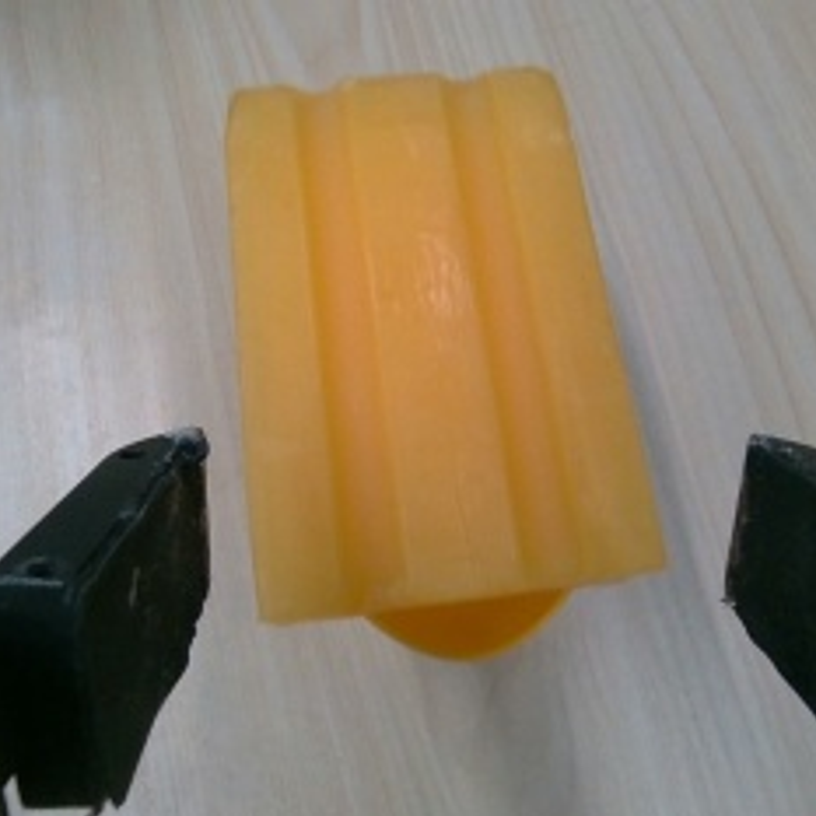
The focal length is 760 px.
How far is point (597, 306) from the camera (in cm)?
14.5
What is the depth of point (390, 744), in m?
0.20
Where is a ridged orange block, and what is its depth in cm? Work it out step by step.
Position in the image: (450, 492)
Endpoints: (242, 374), (614, 334)
Size in the image = √((614 − 242)² + (374 − 334)²) = 374 px
Actual size ≈ 7.0 cm
Depth = focal length × actual size ÷ size in the image = 760 × 7.0 ÷ 374 = 14.2 cm
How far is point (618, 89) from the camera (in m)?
0.26
